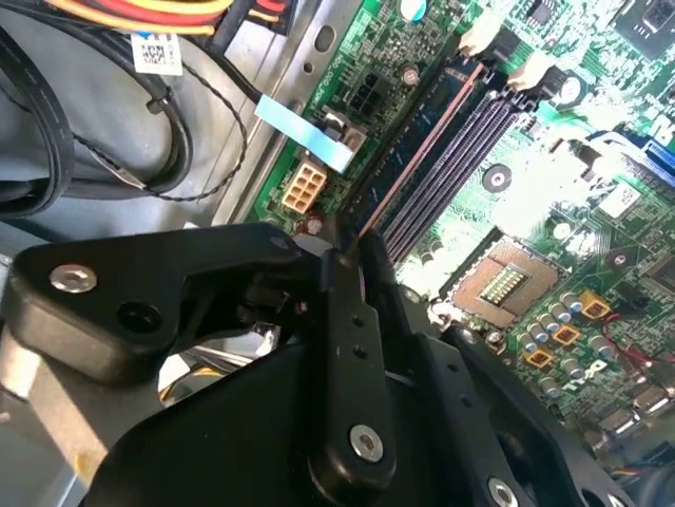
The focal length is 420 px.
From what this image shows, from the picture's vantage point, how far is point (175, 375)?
0.622 feet

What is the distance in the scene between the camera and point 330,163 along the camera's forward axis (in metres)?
0.140

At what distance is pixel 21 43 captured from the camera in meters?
0.152

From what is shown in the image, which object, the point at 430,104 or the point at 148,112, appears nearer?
the point at 430,104

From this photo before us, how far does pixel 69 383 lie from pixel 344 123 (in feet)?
0.383

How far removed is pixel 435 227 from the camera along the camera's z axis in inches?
7.02

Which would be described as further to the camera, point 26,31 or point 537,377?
point 537,377

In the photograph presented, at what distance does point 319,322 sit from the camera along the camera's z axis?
3.67 inches

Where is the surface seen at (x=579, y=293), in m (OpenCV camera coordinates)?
(0.116, 0.019, 0.197)

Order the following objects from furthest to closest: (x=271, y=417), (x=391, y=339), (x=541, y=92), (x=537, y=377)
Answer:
(x=537, y=377) > (x=541, y=92) > (x=391, y=339) > (x=271, y=417)

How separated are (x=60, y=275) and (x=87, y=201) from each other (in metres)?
0.137

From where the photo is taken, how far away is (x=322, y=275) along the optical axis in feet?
0.362

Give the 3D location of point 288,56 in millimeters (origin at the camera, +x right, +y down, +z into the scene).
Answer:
(-18, -73, 155)

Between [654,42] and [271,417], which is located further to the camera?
[654,42]

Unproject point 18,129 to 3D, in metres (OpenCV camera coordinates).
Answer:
(-0.128, -0.050, 0.167)

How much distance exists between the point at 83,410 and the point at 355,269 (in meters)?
0.072

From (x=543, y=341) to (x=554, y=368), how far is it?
3.2 cm

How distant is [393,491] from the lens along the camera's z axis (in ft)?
0.207

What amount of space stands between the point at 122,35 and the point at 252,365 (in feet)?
0.417

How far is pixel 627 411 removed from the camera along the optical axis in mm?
236

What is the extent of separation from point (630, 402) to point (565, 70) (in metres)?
0.194

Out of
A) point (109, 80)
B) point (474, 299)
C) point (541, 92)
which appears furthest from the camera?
point (474, 299)

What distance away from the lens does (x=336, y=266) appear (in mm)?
112
